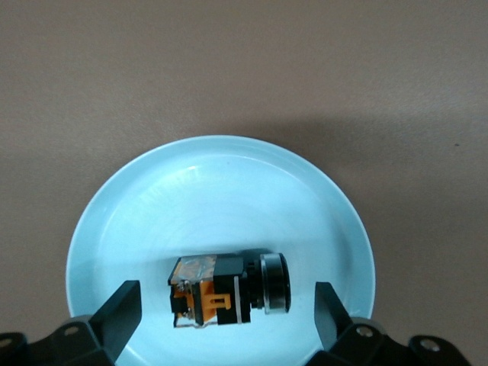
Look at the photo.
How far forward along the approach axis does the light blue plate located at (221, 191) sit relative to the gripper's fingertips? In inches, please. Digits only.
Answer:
0.8
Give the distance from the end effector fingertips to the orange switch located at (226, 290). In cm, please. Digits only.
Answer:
0.9
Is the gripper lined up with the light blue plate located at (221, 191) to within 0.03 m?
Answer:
nope
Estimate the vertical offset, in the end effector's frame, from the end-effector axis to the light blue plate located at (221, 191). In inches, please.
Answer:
2.3 up
